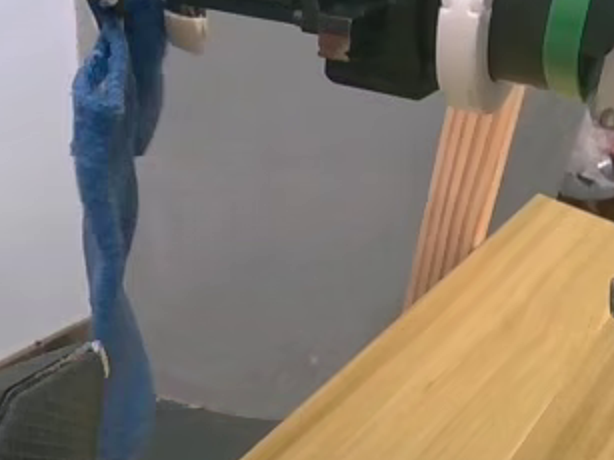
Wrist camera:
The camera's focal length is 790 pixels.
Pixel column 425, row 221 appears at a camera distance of 54.3 cm.
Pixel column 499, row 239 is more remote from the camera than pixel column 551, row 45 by 37.1 cm.
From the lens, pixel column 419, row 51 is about 19.3 cm away.
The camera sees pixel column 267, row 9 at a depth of 19.7 cm.
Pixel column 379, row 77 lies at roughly 20.0 cm from the camera.
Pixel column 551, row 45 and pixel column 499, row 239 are 38.2 cm apart.
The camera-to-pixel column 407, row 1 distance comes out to 18.7 cm.
